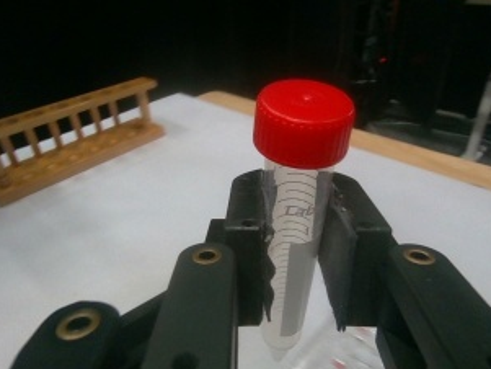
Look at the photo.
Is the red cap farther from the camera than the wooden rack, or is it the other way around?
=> The wooden rack
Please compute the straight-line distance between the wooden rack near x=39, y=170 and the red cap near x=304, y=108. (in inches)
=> 18 in
